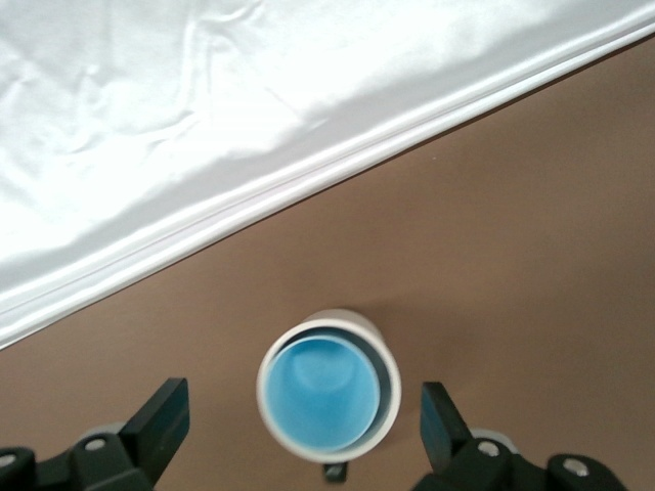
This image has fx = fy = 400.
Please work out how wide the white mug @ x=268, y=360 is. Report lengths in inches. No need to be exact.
Roughly 4 inches
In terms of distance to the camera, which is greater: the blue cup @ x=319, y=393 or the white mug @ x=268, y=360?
The blue cup
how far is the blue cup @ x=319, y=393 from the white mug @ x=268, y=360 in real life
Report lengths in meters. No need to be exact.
Roughly 0.06 meters
